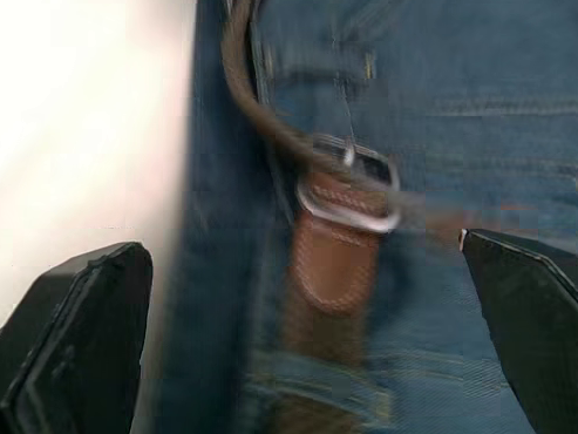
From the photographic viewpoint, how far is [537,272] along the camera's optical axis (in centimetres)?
7.5

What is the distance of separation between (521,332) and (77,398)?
0.237ft

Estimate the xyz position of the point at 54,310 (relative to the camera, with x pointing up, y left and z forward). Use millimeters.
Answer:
(-13, 34, 64)

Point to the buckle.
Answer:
(348, 198)

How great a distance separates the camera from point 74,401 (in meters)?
0.063

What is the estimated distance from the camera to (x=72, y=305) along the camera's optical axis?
66 mm

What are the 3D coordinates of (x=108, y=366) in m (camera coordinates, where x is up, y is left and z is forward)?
(-0.024, 0.029, 0.073)

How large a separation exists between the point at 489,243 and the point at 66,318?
0.076 meters

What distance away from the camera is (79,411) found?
6.4cm

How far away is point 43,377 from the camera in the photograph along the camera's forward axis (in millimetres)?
57

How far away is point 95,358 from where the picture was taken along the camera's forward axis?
0.069 m

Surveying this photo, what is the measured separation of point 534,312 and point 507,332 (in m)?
0.010

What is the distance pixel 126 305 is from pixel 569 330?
0.238 ft

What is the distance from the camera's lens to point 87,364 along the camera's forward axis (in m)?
0.066

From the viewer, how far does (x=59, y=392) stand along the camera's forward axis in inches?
2.35
